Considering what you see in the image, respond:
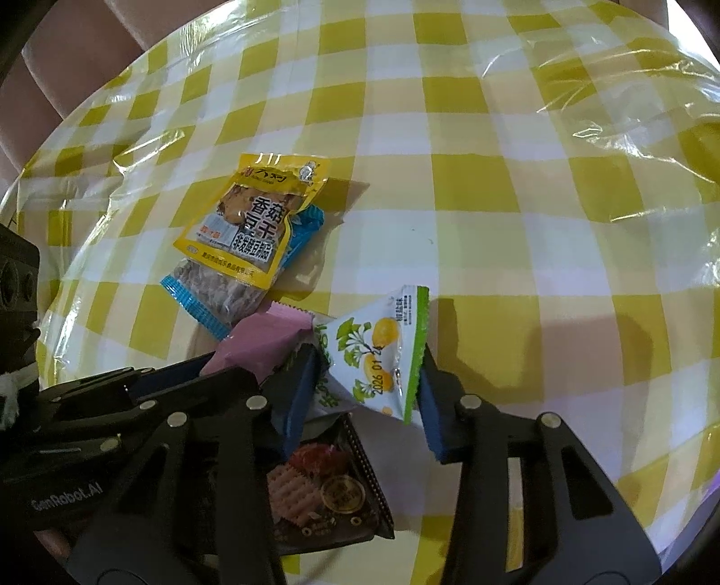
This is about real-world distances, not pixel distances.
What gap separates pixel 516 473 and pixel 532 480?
5.4 centimetres

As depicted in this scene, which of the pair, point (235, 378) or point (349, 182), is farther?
point (349, 182)

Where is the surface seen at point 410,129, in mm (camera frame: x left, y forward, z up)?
(-37, 196, 121)

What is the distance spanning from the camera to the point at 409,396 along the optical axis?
3.55 inches

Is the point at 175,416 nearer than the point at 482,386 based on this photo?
Yes

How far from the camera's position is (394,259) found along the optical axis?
0.496 feet

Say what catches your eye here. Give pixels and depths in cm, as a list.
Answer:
- white-green packet (382,355): 9.8 cm

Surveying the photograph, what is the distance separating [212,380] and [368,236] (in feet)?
0.371

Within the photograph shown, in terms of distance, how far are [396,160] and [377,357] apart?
5.66 inches

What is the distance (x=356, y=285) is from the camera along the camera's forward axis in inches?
5.83

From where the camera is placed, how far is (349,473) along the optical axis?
0.096 metres

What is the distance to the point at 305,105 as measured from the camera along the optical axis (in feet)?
0.760

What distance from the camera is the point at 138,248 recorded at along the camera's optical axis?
205 millimetres

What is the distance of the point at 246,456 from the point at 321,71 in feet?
1.058

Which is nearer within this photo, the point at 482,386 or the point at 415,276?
the point at 482,386

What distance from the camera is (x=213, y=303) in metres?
0.141

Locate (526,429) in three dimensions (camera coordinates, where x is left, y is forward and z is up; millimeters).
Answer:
(-50, 66, -46)

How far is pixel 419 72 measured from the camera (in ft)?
0.695
